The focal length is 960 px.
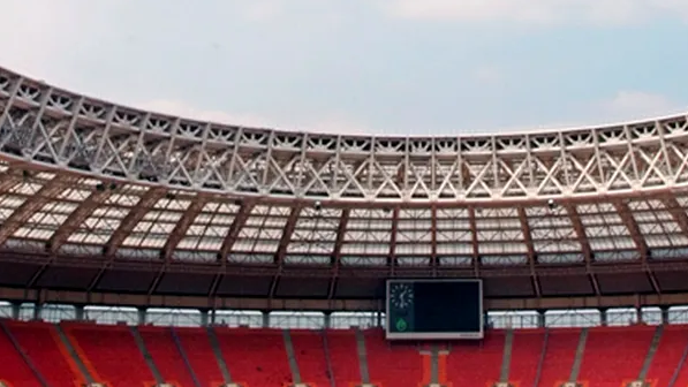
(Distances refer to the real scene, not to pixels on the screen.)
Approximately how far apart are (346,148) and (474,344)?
27817mm

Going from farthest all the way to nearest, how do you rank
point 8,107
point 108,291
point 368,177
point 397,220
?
point 108,291 > point 397,220 > point 368,177 > point 8,107

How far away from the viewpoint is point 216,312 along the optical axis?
77.0 metres

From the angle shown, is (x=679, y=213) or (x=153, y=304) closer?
(x=679, y=213)

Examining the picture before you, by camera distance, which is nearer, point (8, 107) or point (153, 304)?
point (8, 107)

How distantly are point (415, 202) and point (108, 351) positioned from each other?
30.4 meters

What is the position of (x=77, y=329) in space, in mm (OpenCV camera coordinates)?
(-19552, 10087, 72701)

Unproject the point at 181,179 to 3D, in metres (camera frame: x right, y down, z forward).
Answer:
(-8.28, -0.74, 50.09)

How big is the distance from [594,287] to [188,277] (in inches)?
1238

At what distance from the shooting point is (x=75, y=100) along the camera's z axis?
46533mm

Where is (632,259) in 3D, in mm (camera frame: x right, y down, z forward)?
(20507, 4724, 66922)

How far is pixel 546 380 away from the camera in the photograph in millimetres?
70221

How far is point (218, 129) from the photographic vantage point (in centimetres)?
5059

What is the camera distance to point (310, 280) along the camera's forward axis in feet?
247

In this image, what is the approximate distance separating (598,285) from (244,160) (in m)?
34.5

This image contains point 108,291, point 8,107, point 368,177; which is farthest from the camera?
point 108,291

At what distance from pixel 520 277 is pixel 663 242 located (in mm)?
12712

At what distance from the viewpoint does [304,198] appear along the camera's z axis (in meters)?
51.6

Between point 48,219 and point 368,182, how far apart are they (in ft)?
66.3

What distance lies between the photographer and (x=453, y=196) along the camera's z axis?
51847 millimetres

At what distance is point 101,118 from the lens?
47.3 meters

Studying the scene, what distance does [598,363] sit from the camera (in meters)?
70.8

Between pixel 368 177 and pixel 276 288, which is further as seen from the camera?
pixel 276 288
